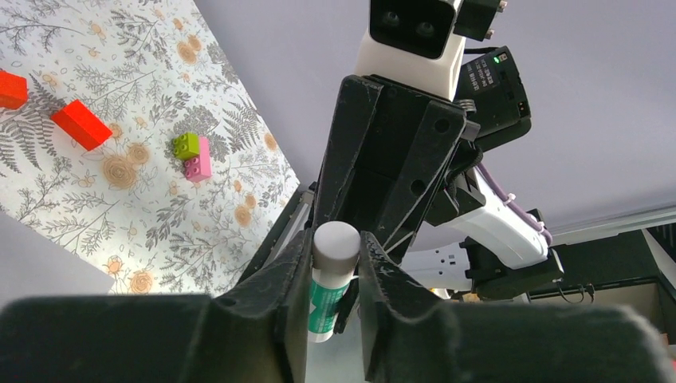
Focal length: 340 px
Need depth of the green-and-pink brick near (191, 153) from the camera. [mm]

about 509 mm

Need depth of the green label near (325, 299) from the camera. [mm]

about 154 mm

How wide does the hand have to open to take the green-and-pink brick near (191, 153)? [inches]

about 1.7 in

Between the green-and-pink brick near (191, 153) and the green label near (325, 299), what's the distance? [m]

about 0.428 m

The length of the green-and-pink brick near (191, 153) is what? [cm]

about 7.4 cm

